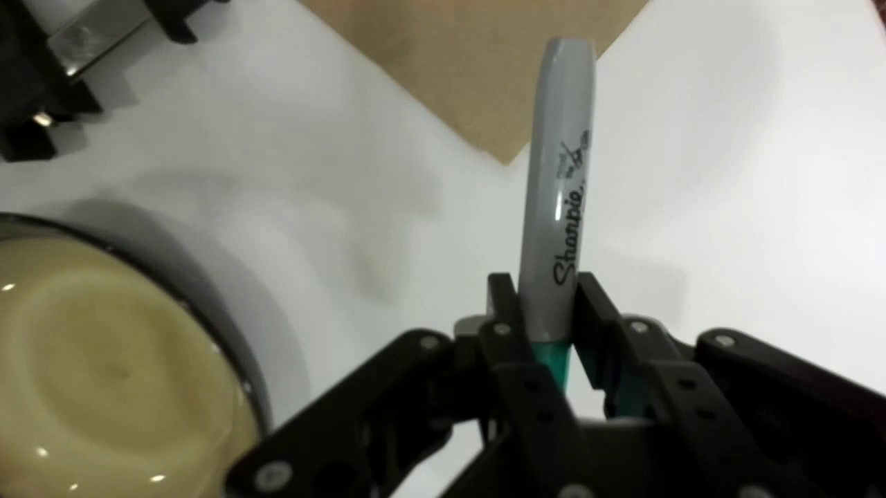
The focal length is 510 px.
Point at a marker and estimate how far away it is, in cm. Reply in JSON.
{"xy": [564, 90], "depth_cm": 14.1}
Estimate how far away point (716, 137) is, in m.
0.214
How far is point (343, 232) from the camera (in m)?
0.242
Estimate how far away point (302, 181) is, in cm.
23.5
